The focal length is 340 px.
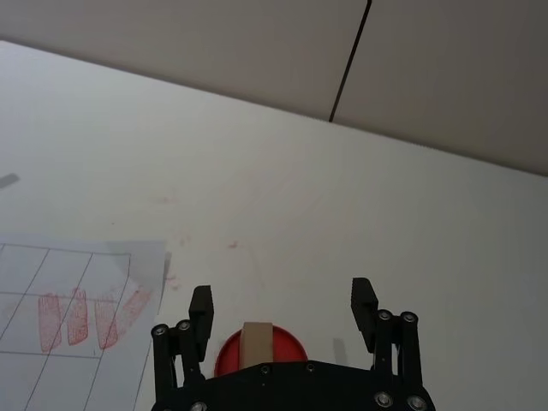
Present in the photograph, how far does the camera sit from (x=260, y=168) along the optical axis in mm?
354

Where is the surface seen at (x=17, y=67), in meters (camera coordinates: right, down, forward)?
(-0.291, -0.158, 0.380)

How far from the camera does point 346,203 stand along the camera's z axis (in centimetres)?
34.5

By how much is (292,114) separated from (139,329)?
292mm

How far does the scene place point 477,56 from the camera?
1.096 ft

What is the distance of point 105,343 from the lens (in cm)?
22.8

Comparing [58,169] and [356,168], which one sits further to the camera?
[356,168]

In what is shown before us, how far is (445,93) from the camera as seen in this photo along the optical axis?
1.211 ft

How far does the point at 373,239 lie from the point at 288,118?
179 millimetres

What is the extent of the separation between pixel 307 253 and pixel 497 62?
27.0 cm

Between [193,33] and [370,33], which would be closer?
[370,33]

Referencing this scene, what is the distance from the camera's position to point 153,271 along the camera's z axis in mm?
267

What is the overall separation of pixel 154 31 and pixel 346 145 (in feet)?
0.834

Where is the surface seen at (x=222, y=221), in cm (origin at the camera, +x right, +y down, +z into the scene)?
(-4.7, 1.4, 30.9)

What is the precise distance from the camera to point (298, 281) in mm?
283

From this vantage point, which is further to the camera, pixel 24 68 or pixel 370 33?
pixel 24 68

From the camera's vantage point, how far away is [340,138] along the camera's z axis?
1.317ft
